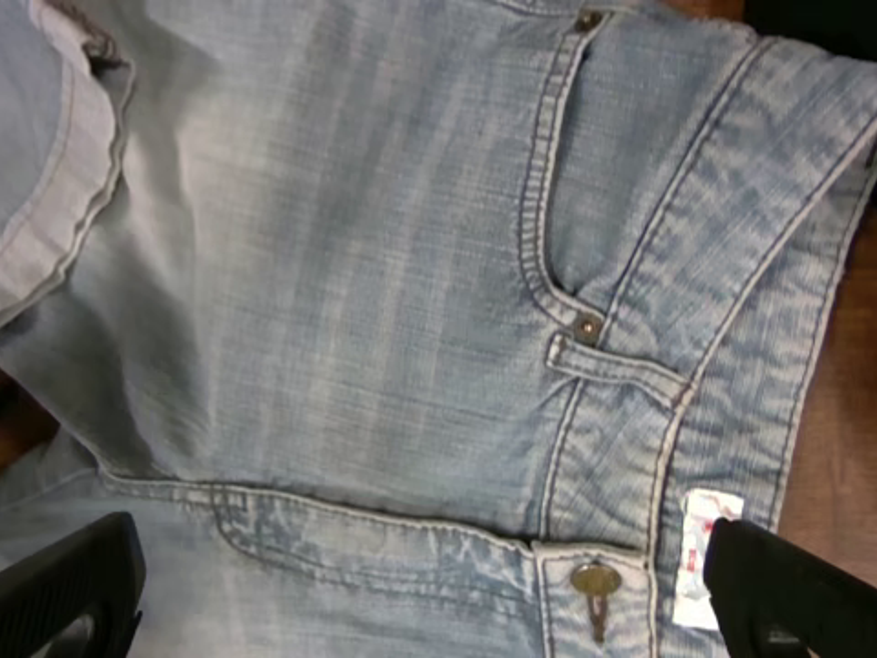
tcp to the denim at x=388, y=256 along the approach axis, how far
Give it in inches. 6.5 inches or so.
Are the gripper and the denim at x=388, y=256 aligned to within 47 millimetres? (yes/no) yes
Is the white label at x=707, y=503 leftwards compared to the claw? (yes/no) no
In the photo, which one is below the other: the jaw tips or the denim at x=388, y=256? In the photo, the jaw tips are below the denim at x=388, y=256.
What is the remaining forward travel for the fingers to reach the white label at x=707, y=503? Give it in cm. It's 9.8 centimetres.
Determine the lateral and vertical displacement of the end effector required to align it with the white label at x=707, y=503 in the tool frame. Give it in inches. The gripper should go 3.9 inches right and 3.0 inches down.
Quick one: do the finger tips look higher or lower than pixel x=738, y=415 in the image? The finger tips are lower in the image.
